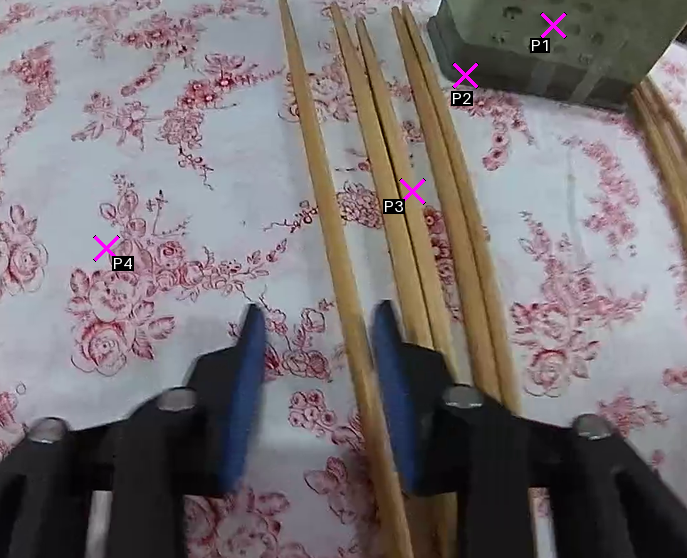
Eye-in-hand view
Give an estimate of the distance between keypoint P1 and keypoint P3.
11.2 cm.
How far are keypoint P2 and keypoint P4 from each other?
17.9 cm.
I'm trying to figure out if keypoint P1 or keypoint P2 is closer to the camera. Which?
Keypoint P1.
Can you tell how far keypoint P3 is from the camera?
15.9 cm.
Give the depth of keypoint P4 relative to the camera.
13.2 cm.
